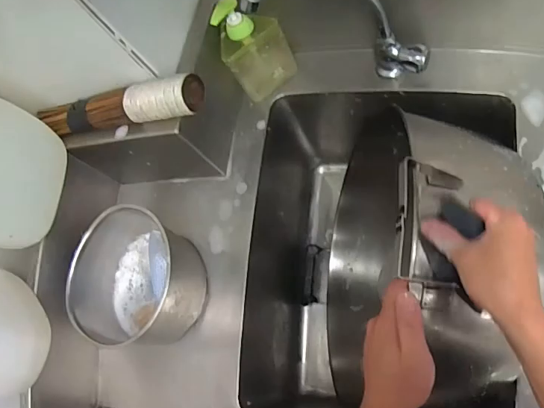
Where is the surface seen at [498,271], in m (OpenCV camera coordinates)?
(0.173, 0.050, 0.319)

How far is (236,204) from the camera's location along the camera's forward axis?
26.20 inches

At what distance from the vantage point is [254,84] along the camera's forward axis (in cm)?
69.6

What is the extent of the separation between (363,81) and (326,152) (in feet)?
0.849

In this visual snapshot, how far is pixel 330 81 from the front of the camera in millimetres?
693

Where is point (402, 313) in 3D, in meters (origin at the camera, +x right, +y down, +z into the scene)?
(0.108, 0.091, 0.363)

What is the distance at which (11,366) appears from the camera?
1.441ft

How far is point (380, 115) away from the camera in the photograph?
67.0 cm

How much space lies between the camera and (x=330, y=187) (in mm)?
933

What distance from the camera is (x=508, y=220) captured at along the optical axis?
1.110 feet

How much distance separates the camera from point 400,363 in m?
0.349

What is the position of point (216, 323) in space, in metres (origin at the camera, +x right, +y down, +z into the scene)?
(-0.079, 0.158, 0.611)

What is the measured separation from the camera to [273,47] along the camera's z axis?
64.5 centimetres
